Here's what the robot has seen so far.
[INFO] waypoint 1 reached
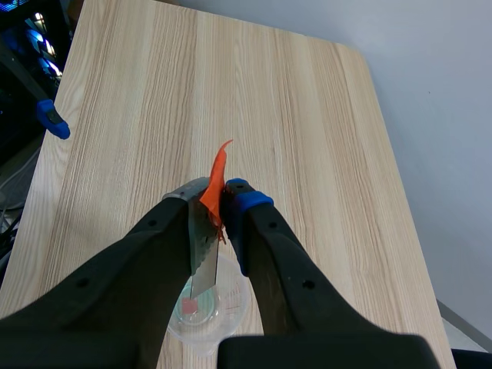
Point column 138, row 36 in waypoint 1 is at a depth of 54.9 cm.
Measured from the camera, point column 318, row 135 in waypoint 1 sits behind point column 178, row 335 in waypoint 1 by 21.4 cm.
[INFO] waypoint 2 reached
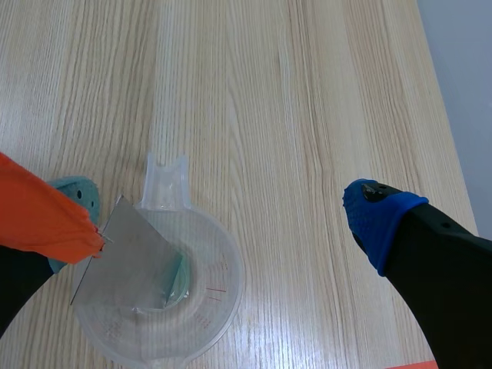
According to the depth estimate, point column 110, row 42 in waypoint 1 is 52.6 cm from the camera.
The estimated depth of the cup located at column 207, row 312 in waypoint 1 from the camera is 38.0 cm.
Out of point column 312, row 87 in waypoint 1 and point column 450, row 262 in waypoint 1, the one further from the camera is point column 450, row 262 in waypoint 1.
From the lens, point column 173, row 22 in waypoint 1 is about 59.0 cm away.
